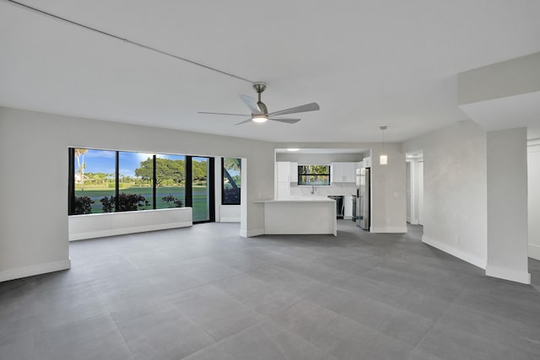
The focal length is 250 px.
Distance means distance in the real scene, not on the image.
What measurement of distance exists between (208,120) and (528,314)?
16.3 feet

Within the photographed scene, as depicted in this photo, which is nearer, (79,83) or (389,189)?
(79,83)

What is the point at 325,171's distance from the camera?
9711mm

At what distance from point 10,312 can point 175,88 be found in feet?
10.1

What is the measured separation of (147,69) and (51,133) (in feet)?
9.18

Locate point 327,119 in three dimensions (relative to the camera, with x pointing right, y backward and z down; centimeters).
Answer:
(102, -447, -108)

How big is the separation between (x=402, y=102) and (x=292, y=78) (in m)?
1.79

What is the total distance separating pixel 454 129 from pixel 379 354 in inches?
178

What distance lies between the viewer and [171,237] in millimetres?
6508

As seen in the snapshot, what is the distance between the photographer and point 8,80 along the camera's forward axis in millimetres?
2742

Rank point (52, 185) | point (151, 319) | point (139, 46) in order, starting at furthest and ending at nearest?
point (52, 185), point (151, 319), point (139, 46)

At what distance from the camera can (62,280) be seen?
3.69 m

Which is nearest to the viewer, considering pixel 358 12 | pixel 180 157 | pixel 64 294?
pixel 358 12

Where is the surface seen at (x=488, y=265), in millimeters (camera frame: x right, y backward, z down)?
(3313, -3838, 1295)

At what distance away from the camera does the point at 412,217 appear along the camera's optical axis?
27.3ft

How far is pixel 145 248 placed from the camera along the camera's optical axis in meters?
5.45

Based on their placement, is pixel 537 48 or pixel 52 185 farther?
pixel 52 185

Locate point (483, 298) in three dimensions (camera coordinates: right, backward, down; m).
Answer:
(2.60, -3.07, 1.45)

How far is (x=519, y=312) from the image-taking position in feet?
9.05

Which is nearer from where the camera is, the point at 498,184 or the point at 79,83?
the point at 79,83

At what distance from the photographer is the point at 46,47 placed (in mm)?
2082

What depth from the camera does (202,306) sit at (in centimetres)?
291

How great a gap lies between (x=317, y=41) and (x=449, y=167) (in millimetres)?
4456
